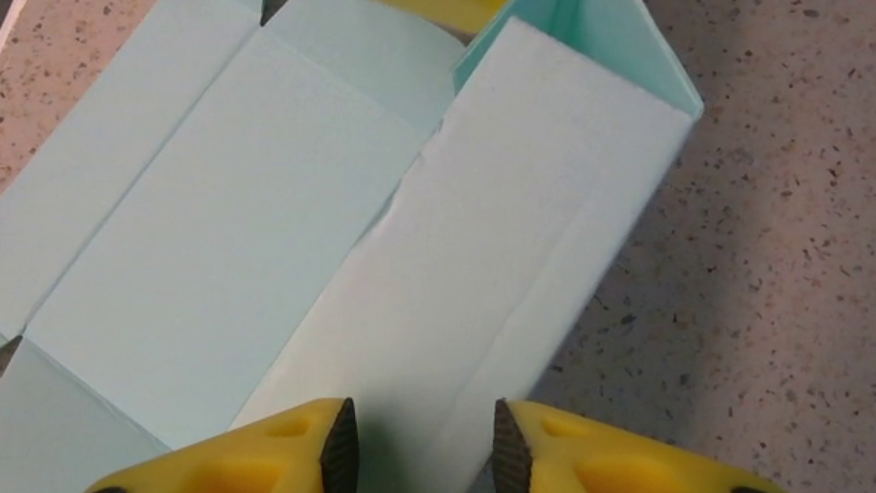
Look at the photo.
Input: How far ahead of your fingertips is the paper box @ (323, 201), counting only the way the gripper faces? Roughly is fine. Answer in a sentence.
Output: Ignoring sideways offset, the paper box @ (323, 201) is ahead of the fingertips along the tool axis by 0.11 m.
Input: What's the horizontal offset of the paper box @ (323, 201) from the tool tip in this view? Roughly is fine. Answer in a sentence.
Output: With respect to the gripper tips, the lateral displacement of the paper box @ (323, 201) is 0.03 m left.
